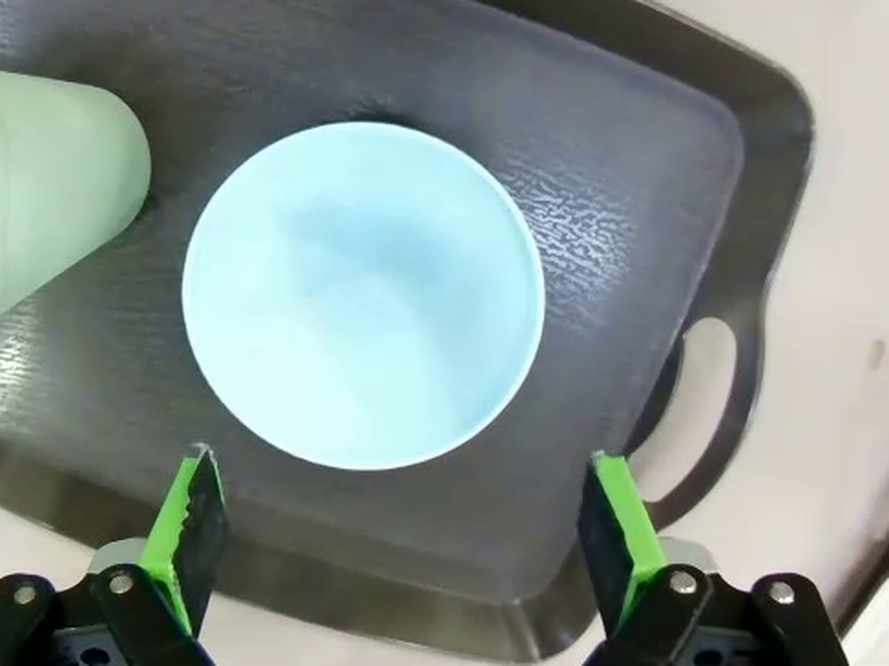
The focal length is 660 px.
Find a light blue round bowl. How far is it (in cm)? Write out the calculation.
Pixel: (366, 289)
Edges: (237, 169), (490, 422)
Span in the image = √((490 − 237)² + (422 − 169)²) = 358 px
Physical span ≈ 11.3 cm
Depth = focal length × physical span ÷ span in the image = 660 × 11.3 ÷ 358 = 20.8 cm
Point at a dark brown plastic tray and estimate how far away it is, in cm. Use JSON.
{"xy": [658, 165], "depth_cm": 24.2}
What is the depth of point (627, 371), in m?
0.264
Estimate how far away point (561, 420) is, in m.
0.270
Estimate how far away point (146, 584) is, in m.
0.095
